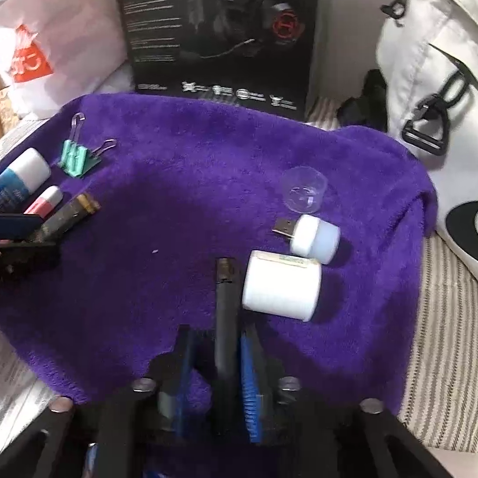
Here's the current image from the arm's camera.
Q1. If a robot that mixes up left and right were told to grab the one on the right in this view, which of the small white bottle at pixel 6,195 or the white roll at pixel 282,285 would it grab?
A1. The small white bottle

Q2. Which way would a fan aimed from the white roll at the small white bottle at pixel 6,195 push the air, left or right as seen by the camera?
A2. Left

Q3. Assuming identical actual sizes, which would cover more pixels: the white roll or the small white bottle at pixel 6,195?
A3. The white roll

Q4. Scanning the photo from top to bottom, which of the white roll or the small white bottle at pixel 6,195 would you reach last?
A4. The white roll

